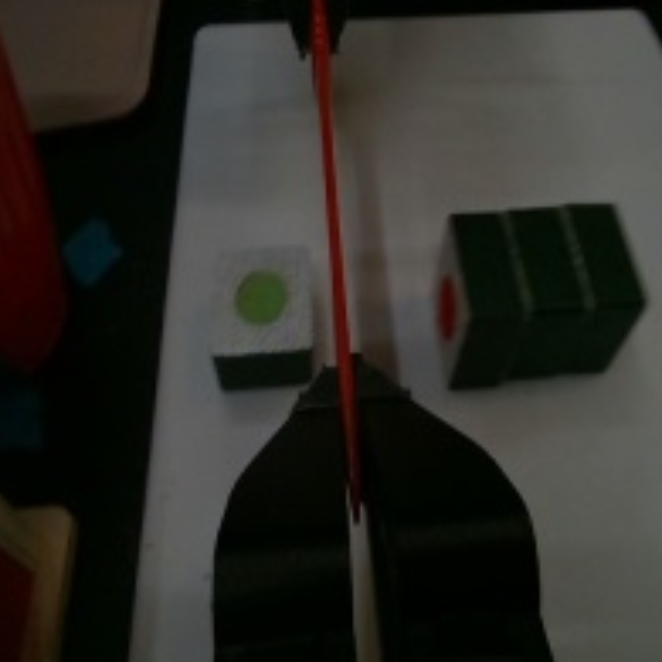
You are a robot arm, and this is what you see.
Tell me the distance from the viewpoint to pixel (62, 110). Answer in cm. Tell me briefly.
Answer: The distance between the lens and pixel (62, 110) is 27.7 cm.
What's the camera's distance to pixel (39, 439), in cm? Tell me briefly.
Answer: The range from the camera to pixel (39, 439) is 19.7 cm.
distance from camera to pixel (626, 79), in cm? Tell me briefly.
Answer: Relative to the camera, pixel (626, 79) sits at a depth of 28.7 cm.
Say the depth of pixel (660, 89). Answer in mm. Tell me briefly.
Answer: From the lens, pixel (660, 89) is about 282 mm away.
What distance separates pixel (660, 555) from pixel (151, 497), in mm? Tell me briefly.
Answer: Measured point to point, pixel (660, 555) and pixel (151, 497) are 178 mm apart.
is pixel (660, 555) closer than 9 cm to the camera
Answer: No
